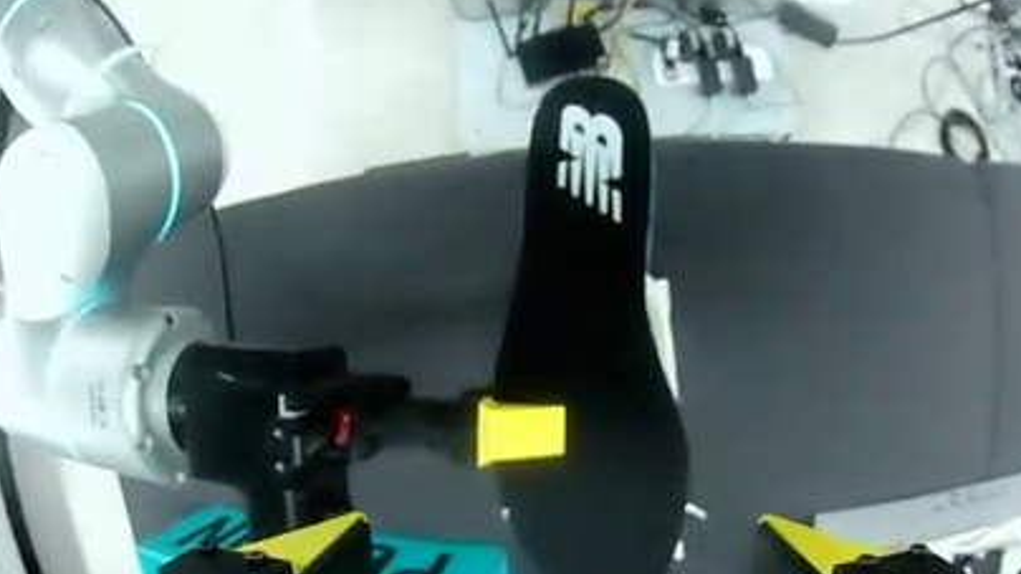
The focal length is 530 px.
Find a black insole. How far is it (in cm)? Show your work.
Pixel: (597, 514)
Edges: (501, 348), (653, 339)
Apparent size = sqrt((653 - 501)^2 + (348 - 339)^2) = 152 px
Actual size ≈ 6.7 cm
Distance from the camera = focal length * actual size / apparent size = 530 * 6.7 / 152 = 23.4 cm
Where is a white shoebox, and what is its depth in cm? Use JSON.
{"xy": [1002, 519], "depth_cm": 38.0}
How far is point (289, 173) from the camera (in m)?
1.33
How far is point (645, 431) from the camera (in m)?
0.23
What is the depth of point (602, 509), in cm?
23.2
